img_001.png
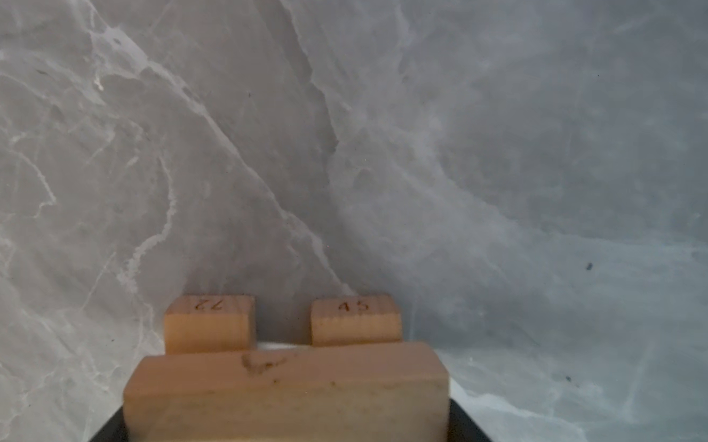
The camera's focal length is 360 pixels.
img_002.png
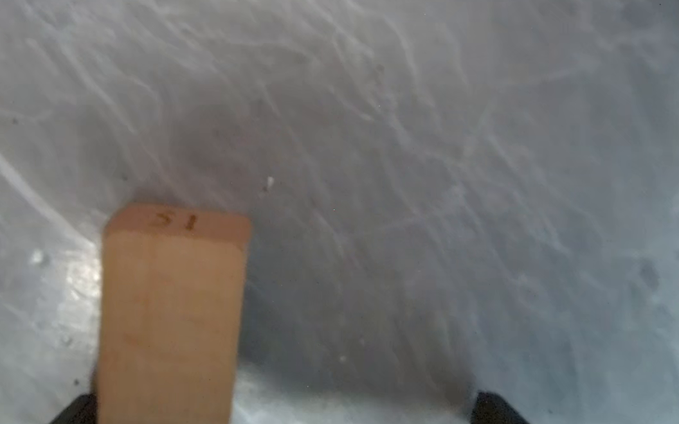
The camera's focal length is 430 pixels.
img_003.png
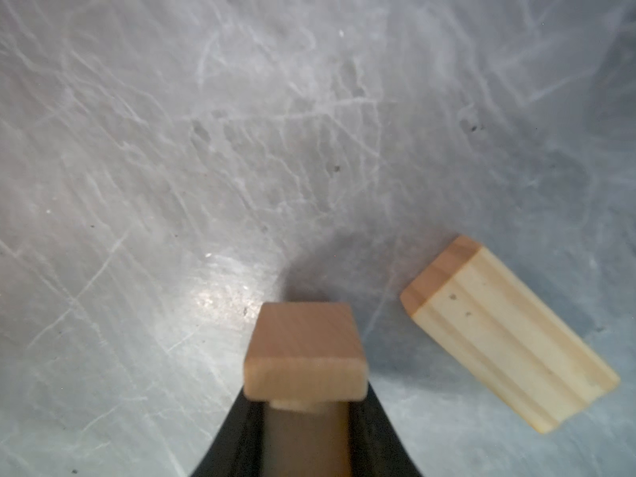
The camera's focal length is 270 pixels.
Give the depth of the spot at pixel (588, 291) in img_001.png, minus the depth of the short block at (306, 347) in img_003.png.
5.4 centimeters.

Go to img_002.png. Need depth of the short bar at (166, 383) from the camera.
About 7.9 centimeters.

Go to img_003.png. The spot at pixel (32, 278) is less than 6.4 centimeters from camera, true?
No.

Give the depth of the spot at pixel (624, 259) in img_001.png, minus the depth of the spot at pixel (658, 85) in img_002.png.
3.2 centimeters.

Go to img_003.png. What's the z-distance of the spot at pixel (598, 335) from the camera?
About 9.7 centimeters.

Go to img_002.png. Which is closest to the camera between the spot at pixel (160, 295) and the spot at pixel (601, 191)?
The spot at pixel (160, 295).

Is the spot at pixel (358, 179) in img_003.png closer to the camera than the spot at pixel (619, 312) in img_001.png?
Yes.

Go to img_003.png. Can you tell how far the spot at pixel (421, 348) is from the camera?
About 10.2 centimeters.

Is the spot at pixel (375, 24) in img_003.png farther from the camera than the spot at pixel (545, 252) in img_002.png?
No.

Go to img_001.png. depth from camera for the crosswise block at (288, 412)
About 8.2 centimeters.

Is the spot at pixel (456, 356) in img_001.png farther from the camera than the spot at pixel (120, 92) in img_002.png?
Yes.

